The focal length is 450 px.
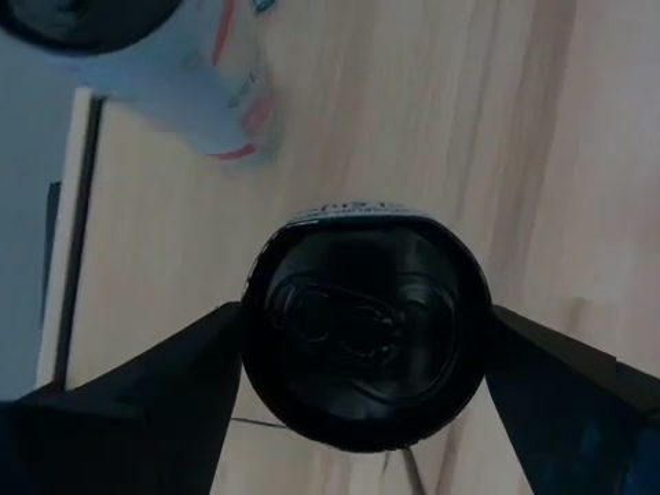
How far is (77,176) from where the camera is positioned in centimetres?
28.1

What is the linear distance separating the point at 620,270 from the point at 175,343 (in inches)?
12.05

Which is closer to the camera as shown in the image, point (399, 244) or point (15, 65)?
point (399, 244)

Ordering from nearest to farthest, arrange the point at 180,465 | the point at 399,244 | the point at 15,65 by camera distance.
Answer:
the point at 180,465
the point at 399,244
the point at 15,65

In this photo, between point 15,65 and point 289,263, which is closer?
point 289,263

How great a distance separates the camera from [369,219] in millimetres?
100

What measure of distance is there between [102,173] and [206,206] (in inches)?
2.44

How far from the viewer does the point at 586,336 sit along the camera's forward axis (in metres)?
0.293

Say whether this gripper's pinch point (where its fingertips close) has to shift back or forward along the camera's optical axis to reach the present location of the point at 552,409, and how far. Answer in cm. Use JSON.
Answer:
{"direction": "back", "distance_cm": 2.9}

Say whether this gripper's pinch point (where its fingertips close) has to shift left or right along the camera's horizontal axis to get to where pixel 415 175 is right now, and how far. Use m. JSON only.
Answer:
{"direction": "right", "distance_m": 0.037}

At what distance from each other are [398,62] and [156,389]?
0.230m

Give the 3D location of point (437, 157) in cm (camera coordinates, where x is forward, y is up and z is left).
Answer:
(24.7, 5.0, -6.0)

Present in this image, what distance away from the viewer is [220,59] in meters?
0.124

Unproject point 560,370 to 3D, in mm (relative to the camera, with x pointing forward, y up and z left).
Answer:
(77, -22, -41)

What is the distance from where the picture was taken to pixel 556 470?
3.11 inches

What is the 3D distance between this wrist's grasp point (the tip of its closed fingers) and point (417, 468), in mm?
235

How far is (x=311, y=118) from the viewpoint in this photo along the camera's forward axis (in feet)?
0.812

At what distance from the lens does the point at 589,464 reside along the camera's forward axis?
2.80 inches

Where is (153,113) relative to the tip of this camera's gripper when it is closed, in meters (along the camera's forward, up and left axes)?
(0.026, 0.061, 0.064)

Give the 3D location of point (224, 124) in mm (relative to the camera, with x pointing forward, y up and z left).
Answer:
(164, 45, 39)

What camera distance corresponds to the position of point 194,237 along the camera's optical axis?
25.1 cm

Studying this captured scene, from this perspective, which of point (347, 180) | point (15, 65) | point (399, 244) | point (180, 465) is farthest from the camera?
point (15, 65)

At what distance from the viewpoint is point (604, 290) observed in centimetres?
29.2

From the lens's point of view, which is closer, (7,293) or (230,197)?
(230,197)

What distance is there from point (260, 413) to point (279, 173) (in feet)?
0.451

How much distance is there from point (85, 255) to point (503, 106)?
27.2 centimetres

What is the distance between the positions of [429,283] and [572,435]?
40 mm
